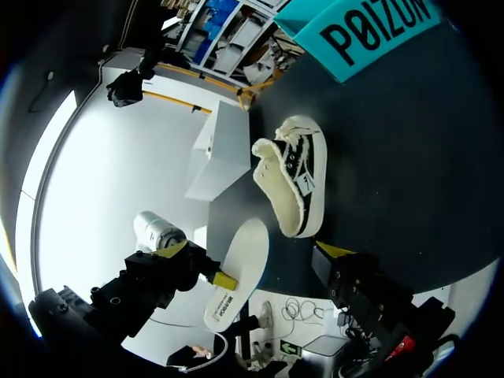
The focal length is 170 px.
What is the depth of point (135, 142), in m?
1.449
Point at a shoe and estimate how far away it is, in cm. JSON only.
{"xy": [289, 173], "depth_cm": 25.7}
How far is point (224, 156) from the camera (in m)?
0.508
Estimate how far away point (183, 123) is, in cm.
180.7
